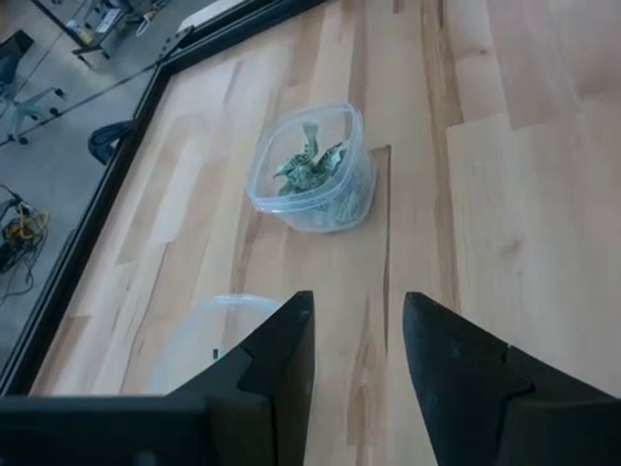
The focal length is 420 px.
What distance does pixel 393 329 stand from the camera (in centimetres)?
24.8

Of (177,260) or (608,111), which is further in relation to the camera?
(177,260)

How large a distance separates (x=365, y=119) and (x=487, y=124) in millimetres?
106

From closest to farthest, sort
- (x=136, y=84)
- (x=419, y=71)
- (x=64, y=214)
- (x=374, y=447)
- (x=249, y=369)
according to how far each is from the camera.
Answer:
(x=249, y=369), (x=374, y=447), (x=419, y=71), (x=64, y=214), (x=136, y=84)

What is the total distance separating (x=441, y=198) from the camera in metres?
0.280

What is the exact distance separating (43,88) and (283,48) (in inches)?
162.39

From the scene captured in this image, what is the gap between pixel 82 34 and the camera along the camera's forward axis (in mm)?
3625

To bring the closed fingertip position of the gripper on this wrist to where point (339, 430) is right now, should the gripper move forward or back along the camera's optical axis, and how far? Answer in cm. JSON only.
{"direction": "forward", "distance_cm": 12.3}

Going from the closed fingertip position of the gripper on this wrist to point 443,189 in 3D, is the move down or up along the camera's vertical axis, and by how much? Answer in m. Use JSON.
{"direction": "up", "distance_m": 0.050}

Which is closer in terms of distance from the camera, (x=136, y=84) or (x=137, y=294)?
(x=137, y=294)

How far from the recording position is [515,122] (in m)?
0.282

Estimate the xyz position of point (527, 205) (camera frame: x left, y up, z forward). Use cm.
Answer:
(-13.0, 1.7, 24.6)

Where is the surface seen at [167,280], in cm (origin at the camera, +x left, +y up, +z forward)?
(12.9, -4.3, 38.1)

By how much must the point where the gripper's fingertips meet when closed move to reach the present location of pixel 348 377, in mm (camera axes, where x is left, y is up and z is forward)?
(-9, -65, 137)

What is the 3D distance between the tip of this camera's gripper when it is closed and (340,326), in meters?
0.163

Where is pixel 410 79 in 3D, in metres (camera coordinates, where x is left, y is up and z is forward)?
(-0.087, 0.132, 0.360)

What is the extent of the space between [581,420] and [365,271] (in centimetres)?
23.7

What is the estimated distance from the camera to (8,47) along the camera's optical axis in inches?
147.11

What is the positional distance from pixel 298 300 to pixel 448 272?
0.173 m

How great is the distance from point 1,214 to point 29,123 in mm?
1118

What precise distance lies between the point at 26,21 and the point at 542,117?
4.910 metres

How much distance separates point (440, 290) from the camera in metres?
0.246

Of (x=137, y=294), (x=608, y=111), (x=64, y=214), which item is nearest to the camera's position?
(x=608, y=111)

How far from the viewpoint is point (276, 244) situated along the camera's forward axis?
337mm

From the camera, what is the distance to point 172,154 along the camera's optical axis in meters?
0.504

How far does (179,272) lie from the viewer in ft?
1.248

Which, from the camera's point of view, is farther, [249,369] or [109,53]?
[109,53]
